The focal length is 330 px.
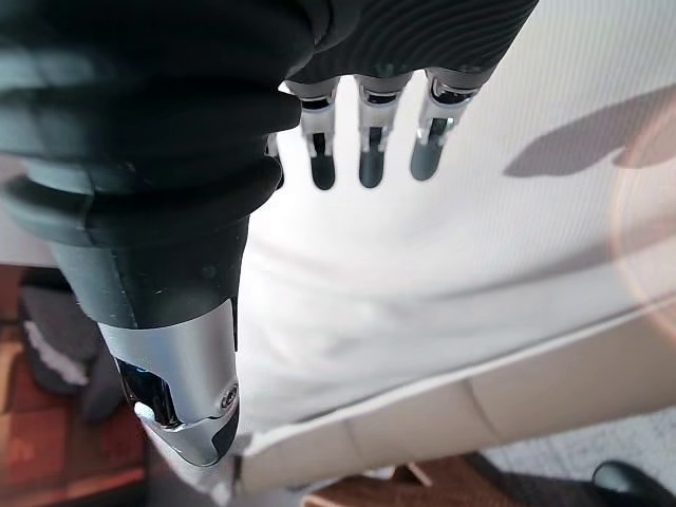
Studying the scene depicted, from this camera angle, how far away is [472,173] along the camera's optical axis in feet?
0.750

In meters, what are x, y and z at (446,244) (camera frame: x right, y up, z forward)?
(0.095, 0.019, 0.254)

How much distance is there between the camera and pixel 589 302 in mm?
278

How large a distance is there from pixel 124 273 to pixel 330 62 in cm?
7.5

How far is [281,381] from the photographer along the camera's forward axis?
0.454 m

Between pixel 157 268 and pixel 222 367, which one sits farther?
pixel 222 367

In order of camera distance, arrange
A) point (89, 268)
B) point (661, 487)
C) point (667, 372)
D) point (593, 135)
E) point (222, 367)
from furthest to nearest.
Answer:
point (661, 487)
point (667, 372)
point (593, 135)
point (222, 367)
point (89, 268)

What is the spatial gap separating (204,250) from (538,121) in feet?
0.730

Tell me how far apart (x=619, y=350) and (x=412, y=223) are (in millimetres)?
227

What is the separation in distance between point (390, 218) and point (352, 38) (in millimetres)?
194

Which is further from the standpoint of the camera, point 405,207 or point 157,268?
point 405,207

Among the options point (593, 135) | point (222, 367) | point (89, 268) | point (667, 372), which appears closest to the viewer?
point (89, 268)

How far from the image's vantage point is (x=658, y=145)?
0.183 meters

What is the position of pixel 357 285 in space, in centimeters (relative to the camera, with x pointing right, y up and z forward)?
(3.3, -1.5, 30.7)

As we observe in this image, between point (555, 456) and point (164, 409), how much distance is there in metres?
0.657

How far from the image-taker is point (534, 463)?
1.795 ft

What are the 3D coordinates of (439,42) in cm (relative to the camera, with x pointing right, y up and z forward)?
(3.0, 5.7, 8.5)

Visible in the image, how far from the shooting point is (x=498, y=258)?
0.805 ft

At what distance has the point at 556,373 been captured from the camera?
335 millimetres

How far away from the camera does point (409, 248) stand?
270 mm

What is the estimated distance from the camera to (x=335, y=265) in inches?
12.30

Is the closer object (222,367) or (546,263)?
(222,367)

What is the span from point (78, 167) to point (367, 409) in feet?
1.710
